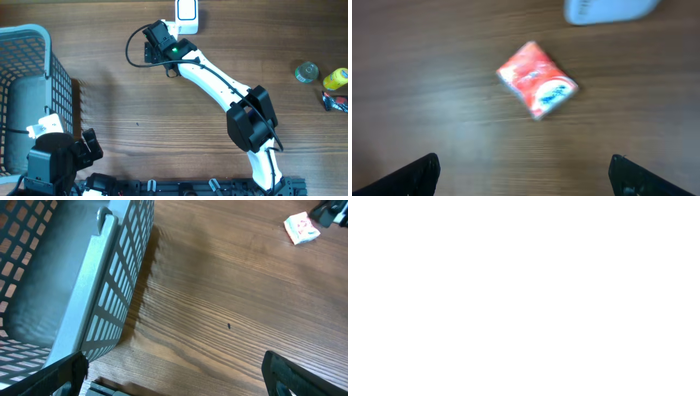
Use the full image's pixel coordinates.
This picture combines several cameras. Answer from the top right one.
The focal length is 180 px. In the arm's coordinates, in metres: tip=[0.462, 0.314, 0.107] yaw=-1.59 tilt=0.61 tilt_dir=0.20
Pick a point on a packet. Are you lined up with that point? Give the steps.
Packet: at (536, 80)
Going straight down, the gripper lands at: (539, 143)
Offset right in the image: about 0.001 m
Offset up in the image: about 0.069 m
Image right, in the arm's axes = (cos(yaw), sin(yaw)) = (cos(-1.59), sin(-1.59)) = (-0.019, -1.000)
Image up, in the arm's axes = (-sin(yaw), cos(yaw)) = (1.000, -0.019)
Move = offset right * image right + offset up * image up = 0.001 * (-0.019, -1.000) + 0.069 * (1.000, -0.019) = (0.069, -0.002) m
Target = tip + move = (0.462, 0.314) + (0.069, -0.002) = (0.531, 0.312) m
Length of the move = sqrt(0.069^2 + (-0.002)^2) = 0.069 m
Lined up (within 0.02 m)? 0.069 >= 0.02, so no
